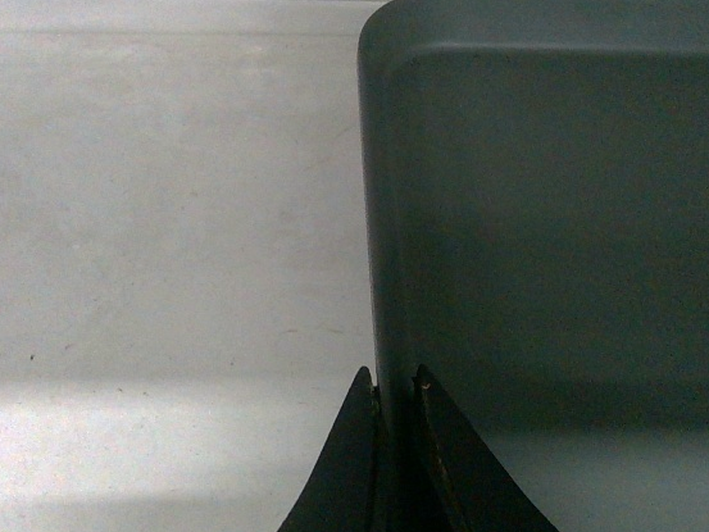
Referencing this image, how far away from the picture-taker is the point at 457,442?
7.6 cm

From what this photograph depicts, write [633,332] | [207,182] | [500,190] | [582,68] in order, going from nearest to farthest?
[633,332] → [500,190] → [582,68] → [207,182]

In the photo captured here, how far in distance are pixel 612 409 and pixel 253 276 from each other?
0.435ft

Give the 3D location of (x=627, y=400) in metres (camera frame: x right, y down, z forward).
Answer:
(0.057, 0.028, 0.108)

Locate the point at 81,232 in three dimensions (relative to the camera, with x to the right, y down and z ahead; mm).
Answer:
(-112, -14, 210)

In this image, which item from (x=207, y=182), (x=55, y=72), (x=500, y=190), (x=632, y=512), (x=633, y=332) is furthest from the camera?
(x=55, y=72)

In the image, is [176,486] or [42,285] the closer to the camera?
[176,486]

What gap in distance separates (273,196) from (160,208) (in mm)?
48

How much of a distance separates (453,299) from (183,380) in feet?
0.324

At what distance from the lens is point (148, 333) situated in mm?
182

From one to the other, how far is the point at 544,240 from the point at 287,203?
0.122 m

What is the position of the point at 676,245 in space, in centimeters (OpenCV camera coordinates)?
(8.2, -0.5, 13.1)

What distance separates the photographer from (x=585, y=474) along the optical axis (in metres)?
0.099

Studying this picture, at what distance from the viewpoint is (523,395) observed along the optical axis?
10.8 cm

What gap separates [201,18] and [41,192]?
147mm

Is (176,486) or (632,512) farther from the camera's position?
(176,486)

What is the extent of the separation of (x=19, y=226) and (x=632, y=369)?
22.6 cm

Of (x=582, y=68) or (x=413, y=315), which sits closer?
(x=413, y=315)

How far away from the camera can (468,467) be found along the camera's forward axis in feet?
0.234

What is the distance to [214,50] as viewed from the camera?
0.977 feet

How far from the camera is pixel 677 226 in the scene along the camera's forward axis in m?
0.135

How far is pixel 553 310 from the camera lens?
120 mm

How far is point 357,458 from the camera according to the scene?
73mm
